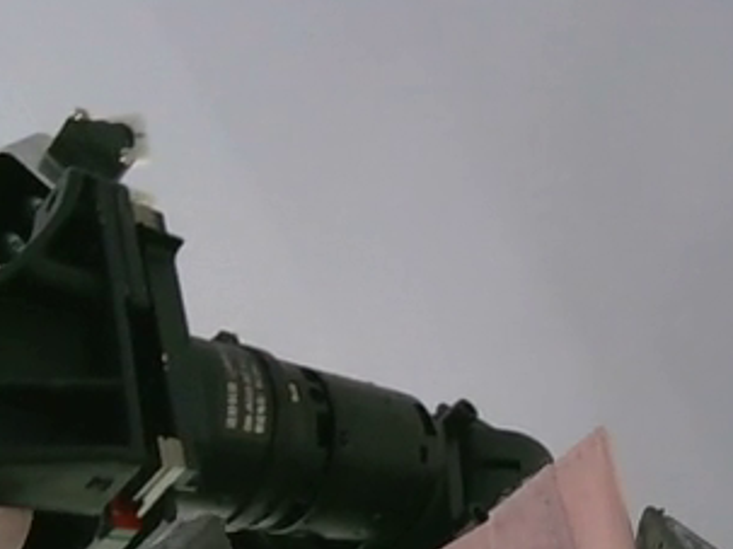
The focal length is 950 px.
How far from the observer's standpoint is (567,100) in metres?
0.701

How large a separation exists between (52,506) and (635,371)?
58.2 centimetres

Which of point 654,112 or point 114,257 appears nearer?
point 114,257

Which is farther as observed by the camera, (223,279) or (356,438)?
(223,279)

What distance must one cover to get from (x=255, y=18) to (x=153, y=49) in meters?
0.083

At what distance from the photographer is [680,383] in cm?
72.0

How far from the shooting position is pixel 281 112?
0.747 meters

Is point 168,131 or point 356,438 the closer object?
point 356,438

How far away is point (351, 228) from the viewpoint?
2.470 feet

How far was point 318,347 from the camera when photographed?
0.777m

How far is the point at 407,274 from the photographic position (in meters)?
0.750

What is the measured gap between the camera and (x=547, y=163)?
2.335ft

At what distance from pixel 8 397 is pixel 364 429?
12.0 centimetres

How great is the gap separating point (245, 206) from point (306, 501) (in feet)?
1.624

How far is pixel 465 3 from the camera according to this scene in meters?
0.704

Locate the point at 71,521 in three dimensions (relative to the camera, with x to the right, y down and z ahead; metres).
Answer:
(-0.073, 0.061, 0.237)

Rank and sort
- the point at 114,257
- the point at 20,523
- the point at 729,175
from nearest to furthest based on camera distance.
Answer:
the point at 20,523 < the point at 114,257 < the point at 729,175

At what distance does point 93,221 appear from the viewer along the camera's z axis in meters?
0.270

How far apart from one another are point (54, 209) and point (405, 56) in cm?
49.0

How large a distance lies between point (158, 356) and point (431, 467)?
114mm

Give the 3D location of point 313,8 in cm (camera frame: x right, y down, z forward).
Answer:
(-3.7, -19.2, 72.8)

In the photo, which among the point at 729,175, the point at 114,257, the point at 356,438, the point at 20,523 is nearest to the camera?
the point at 20,523

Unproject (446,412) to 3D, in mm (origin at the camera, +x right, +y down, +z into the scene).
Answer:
(31, 54, 367)
